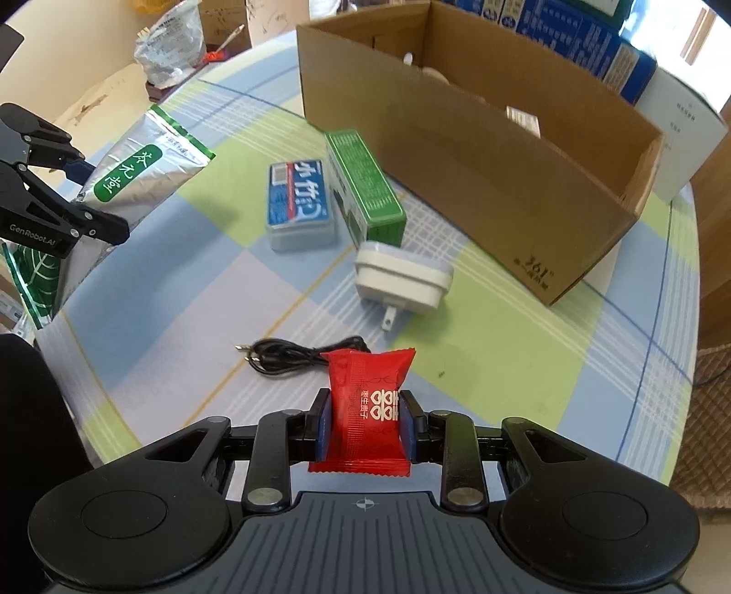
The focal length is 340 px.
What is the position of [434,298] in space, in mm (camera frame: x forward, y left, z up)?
(210, -44, 11)

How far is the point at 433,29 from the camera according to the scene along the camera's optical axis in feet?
1.071

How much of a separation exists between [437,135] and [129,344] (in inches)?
11.75

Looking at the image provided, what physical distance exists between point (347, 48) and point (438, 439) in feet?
0.956

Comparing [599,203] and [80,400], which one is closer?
[599,203]

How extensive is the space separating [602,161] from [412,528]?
1.403ft

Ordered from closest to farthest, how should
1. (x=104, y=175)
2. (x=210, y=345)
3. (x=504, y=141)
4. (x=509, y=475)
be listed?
(x=509, y=475), (x=104, y=175), (x=504, y=141), (x=210, y=345)

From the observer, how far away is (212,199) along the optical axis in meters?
0.299

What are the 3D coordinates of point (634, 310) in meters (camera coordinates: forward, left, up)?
(0.272, -0.281, 0.006)

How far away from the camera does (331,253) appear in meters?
0.280

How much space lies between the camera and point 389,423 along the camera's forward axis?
0.412 feet

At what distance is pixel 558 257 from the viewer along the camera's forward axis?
8.79 inches

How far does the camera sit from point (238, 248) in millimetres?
277

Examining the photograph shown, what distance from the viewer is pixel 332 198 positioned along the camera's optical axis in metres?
0.307

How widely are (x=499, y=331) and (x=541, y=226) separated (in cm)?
9.0

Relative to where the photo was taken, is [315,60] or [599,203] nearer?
[599,203]

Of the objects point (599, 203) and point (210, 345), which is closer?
point (599, 203)

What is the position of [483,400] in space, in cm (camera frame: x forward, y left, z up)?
(23.6, -8.9, -6.2)

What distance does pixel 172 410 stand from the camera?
0.218 metres

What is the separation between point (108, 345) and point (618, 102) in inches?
21.63

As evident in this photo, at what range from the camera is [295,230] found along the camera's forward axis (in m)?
0.260

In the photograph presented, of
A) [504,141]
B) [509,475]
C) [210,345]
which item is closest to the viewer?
[509,475]

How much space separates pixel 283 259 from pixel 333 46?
19.8cm
